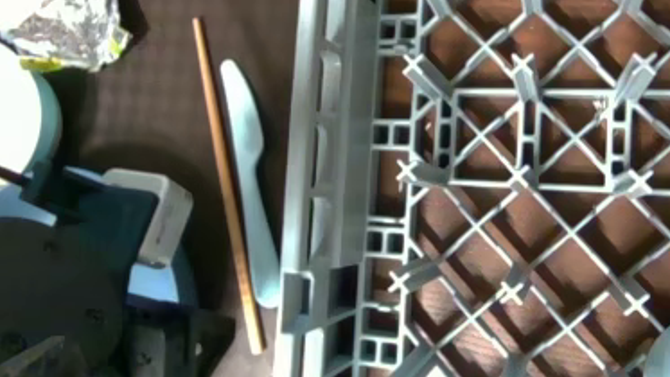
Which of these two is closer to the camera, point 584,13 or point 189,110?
point 584,13

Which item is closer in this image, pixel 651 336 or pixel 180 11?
pixel 651 336

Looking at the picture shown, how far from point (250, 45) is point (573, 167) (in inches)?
9.15

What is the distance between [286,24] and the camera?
403mm

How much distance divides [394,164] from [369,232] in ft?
0.150

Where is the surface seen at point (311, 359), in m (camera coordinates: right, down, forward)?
(-0.012, 0.092, 0.318)

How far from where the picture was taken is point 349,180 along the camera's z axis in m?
0.341

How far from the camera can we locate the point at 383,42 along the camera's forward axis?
0.365 m

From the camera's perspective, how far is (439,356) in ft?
1.147

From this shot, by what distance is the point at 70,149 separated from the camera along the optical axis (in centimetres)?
46.7

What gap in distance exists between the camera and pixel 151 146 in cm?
44.1

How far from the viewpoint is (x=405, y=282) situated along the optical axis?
0.974ft

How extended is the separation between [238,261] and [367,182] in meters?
0.109

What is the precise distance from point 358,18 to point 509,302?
0.191m

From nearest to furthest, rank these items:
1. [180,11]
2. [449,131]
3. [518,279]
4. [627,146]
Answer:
[518,279] → [627,146] → [449,131] → [180,11]

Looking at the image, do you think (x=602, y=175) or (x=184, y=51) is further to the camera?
(x=184, y=51)

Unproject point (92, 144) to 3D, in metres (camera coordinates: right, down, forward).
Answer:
(-0.183, -0.034, 0.460)

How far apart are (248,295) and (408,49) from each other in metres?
0.194

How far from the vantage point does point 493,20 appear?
1.151 feet

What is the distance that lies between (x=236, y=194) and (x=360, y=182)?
0.100m

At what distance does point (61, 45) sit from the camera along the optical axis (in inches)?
17.69

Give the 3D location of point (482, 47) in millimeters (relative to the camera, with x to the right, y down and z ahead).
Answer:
(89, -85, 341)

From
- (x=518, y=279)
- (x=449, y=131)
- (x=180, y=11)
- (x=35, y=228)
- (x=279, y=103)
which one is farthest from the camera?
(x=180, y=11)
